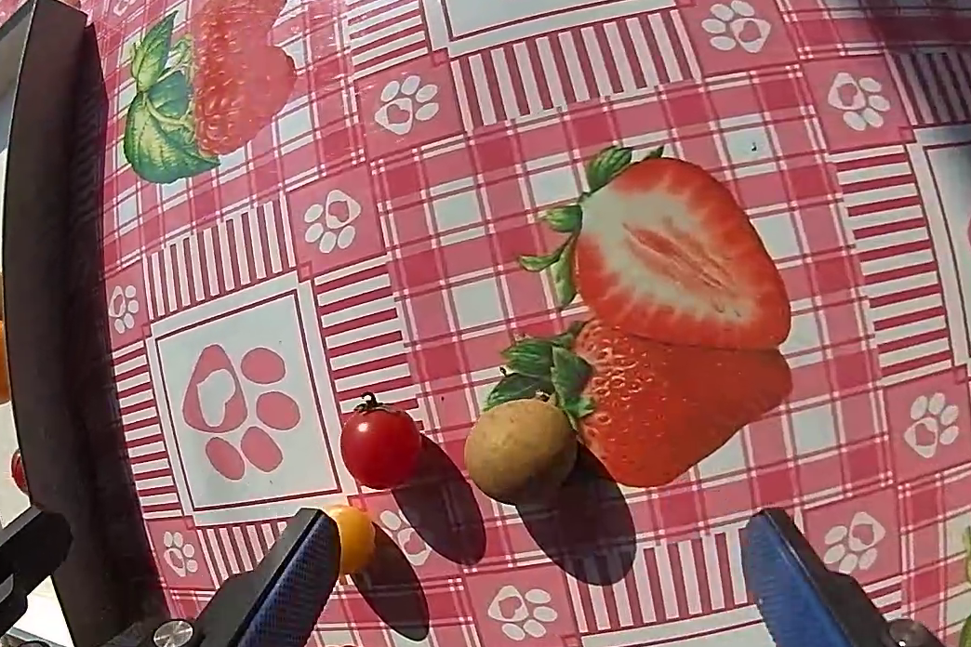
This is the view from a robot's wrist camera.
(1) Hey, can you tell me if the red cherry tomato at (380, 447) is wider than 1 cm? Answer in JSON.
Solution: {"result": true}
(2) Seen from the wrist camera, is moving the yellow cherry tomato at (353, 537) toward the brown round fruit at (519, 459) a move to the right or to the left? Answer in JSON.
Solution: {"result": "right"}
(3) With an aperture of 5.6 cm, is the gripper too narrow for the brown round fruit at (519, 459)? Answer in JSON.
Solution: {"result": false}
